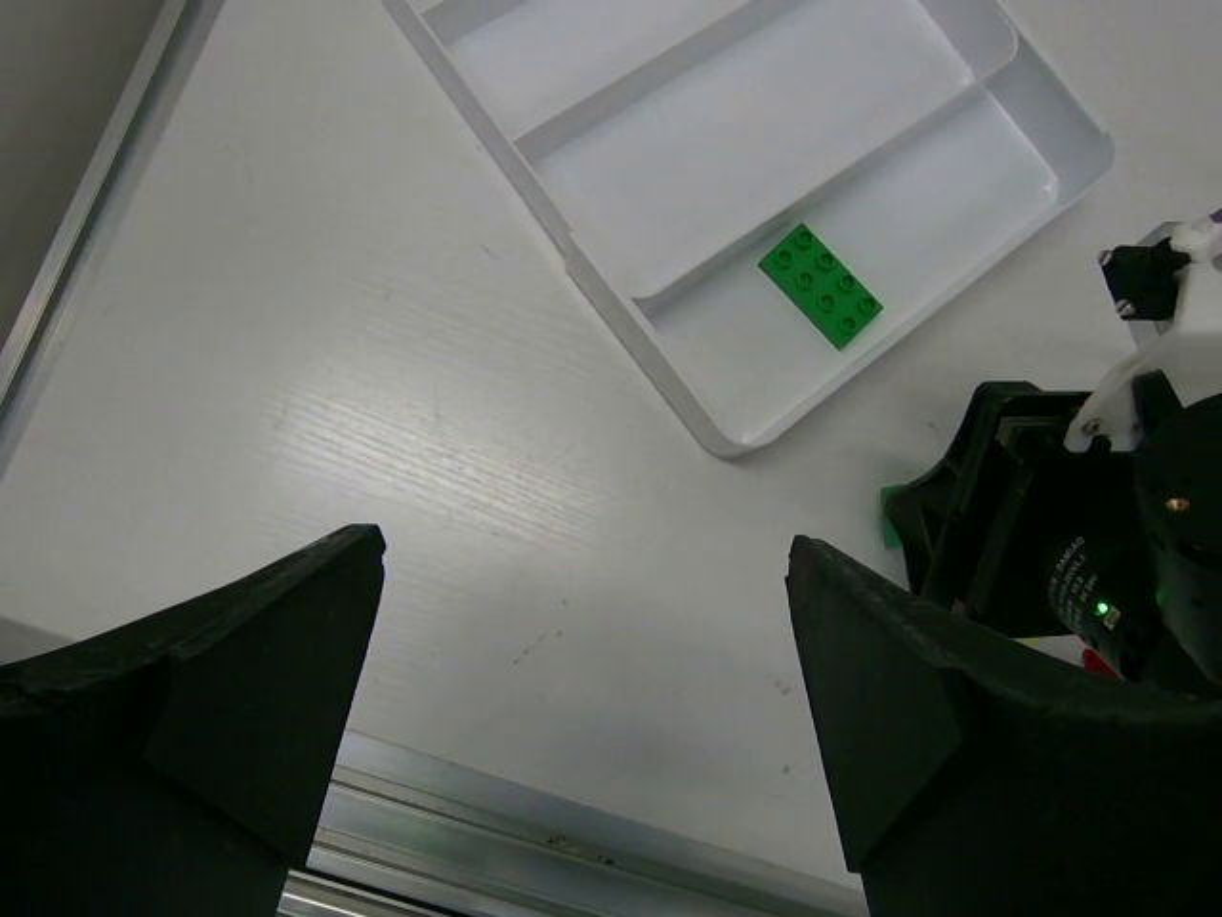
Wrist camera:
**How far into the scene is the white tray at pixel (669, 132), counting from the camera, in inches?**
around 15.8 inches

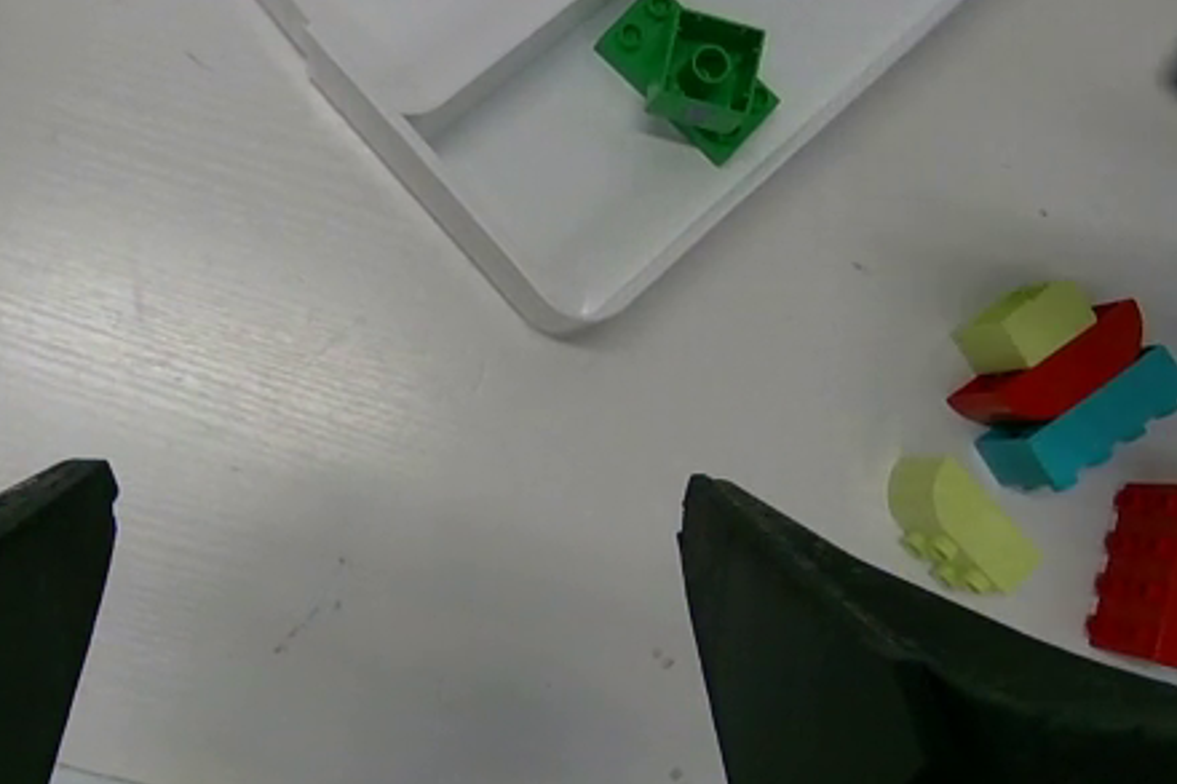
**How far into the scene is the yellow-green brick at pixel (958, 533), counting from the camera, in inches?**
around 13.8 inches

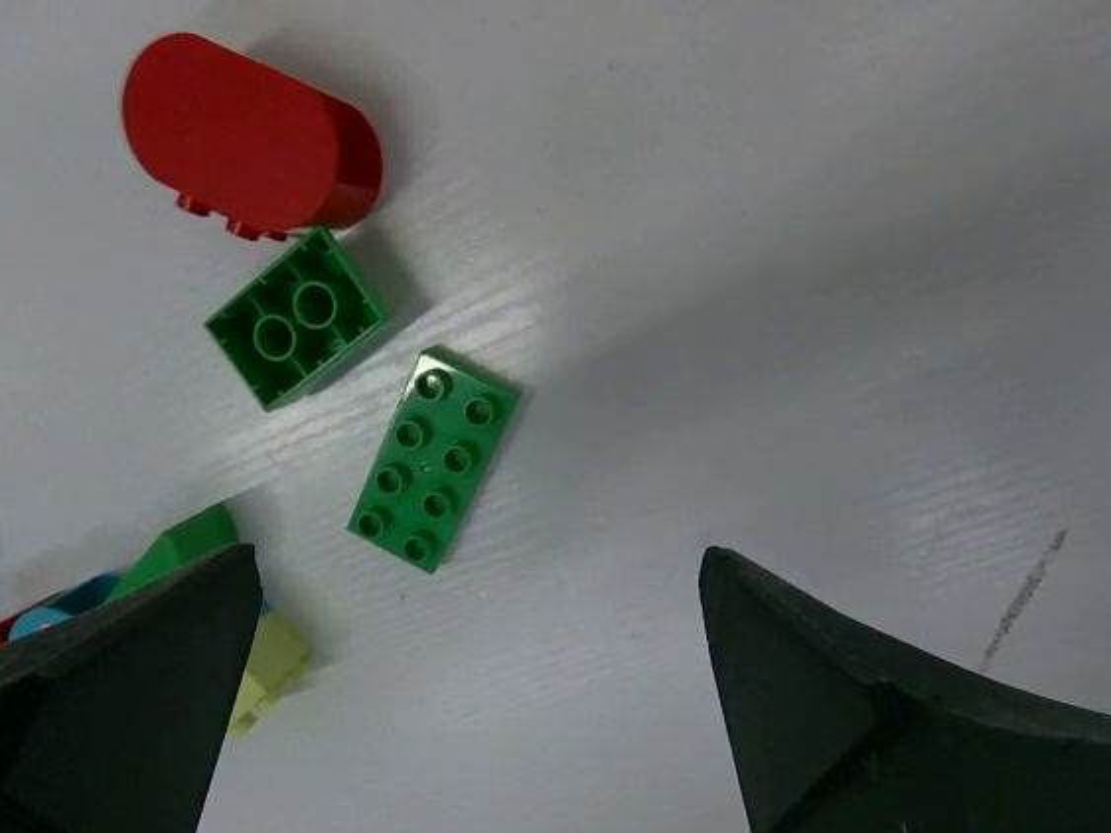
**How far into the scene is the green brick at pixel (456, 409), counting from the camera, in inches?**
around 8.9 inches

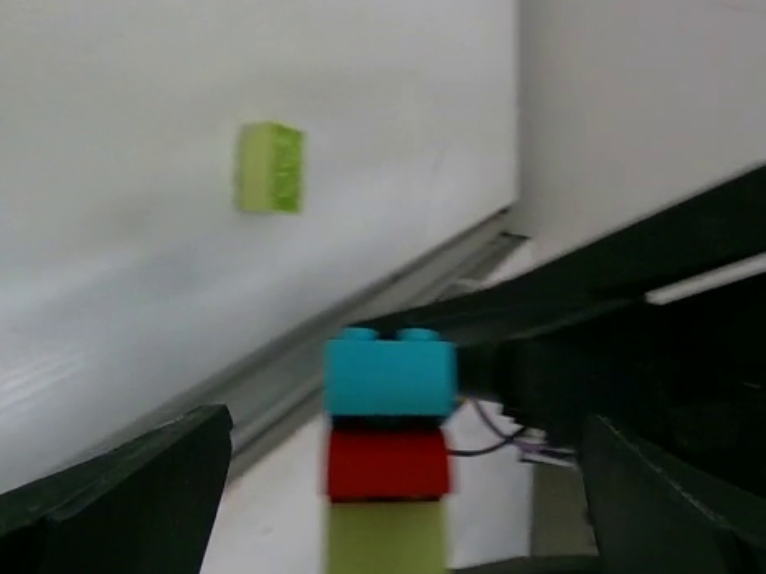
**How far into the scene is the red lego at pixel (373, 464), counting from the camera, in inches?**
around 6.5 inches

